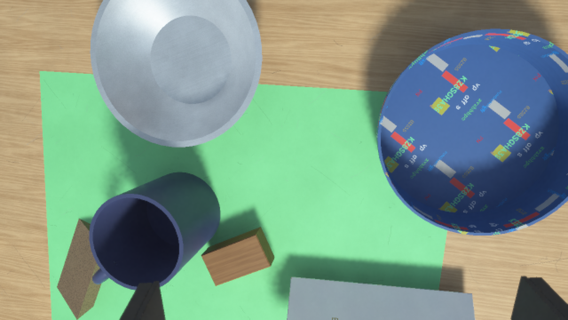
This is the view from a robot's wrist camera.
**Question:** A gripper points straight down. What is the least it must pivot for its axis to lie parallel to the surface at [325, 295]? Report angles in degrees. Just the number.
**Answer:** 52

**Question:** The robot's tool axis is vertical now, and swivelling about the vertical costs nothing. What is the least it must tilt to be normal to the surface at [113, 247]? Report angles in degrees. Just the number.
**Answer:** 90

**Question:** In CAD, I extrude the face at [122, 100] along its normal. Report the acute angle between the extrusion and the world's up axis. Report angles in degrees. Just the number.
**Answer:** 50

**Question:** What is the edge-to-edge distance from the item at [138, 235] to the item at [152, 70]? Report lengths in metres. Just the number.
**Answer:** 0.029

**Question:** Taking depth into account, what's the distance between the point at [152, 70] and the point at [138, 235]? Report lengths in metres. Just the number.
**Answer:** 0.148

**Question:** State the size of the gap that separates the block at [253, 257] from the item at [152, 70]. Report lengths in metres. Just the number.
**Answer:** 0.091

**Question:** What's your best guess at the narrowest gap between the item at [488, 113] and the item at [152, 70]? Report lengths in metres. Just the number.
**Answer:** 0.095

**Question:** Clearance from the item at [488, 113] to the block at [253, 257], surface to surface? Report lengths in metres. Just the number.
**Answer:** 0.121

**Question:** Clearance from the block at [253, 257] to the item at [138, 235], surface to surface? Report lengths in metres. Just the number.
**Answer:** 0.005

